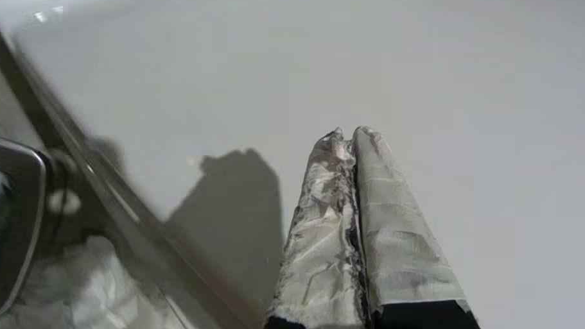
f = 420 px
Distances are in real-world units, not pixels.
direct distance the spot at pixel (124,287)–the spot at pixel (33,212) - 34.5cm
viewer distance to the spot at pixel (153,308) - 73.3cm
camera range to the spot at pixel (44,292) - 66.9cm
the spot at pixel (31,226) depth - 41.3cm
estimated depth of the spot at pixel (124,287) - 71.5cm
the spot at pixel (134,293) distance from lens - 72.6cm
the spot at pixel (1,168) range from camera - 43.0cm
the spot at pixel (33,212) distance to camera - 41.3cm
